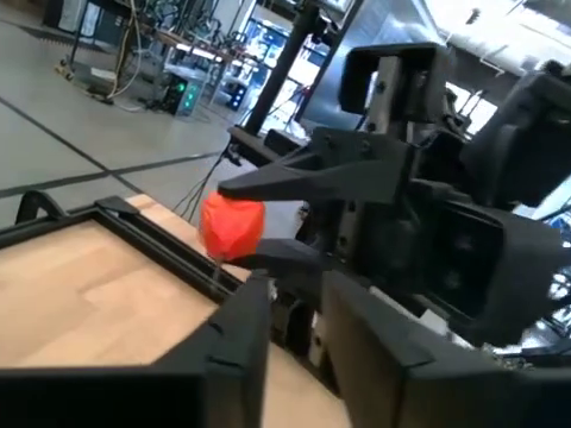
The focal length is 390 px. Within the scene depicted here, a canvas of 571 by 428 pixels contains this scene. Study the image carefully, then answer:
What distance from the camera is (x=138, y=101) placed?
4720mm

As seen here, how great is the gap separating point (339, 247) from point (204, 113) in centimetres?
581.7

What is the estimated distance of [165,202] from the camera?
2.780 m

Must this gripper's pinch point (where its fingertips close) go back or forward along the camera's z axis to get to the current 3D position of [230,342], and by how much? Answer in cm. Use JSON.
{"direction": "back", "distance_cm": 4.5}

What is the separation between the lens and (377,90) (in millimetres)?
198

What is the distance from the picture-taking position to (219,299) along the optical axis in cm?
62.0

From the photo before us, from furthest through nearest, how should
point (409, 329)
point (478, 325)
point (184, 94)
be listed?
point (184, 94), point (478, 325), point (409, 329)

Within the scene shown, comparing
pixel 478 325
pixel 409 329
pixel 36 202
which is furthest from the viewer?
pixel 36 202

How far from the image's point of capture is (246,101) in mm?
5773

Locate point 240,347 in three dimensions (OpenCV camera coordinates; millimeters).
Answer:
(-8, 22, 64)

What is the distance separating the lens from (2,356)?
370 millimetres

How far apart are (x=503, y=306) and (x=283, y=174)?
0.108 meters

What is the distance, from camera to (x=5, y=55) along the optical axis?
3.846 metres

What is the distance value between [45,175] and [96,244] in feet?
6.973

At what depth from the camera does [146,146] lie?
3569mm

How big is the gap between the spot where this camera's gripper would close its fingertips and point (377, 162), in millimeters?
88

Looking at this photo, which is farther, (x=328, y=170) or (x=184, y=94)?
(x=184, y=94)

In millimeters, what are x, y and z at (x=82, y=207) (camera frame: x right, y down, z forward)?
(-348, -11, 635)

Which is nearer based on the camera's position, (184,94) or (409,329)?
(409,329)

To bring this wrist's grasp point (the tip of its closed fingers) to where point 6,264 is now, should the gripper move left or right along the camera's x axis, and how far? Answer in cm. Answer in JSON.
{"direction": "left", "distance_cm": 36.3}

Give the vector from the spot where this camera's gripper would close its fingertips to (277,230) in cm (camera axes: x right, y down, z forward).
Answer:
(-7.2, 11.5, 311.3)

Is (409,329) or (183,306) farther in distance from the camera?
(183,306)

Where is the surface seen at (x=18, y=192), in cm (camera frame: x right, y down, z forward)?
(-147.6, -12.1, 201.8)

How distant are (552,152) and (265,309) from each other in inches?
8.13

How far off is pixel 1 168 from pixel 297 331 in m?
2.330

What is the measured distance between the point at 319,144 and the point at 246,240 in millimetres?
77

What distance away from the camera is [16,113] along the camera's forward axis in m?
2.838
